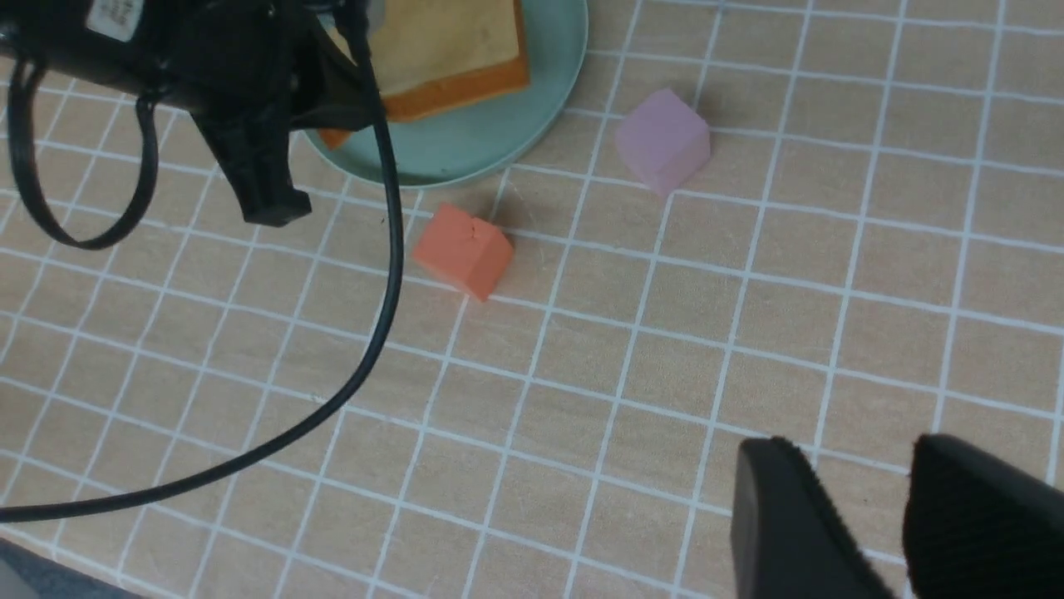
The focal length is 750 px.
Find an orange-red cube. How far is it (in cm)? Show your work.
Position in the image: (463, 252)
Endpoints: (426, 229), (502, 272)
Size in pixels = sqrt((502 - 426)**2 + (272 - 229)**2) = 87 px
Physical size ~ 4.6 cm
Distance from the camera = focal length * physical size / size in pixels = 750 * 4.6 / 87 = 39.7 cm
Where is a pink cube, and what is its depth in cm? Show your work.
Position in the image: (662, 134)
Endpoints: (635, 110), (694, 173)
Size in pixels = sqrt((694 - 635)**2 + (173 - 110)**2) = 86 px
Physical size ~ 4.6 cm
Distance from the camera = focal length * physical size / size in pixels = 750 * 4.6 / 86 = 40.1 cm
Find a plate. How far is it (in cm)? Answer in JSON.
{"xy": [460, 144], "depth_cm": 44.7}
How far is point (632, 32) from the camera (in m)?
0.446
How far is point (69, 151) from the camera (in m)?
0.521
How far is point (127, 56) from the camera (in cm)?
27.8
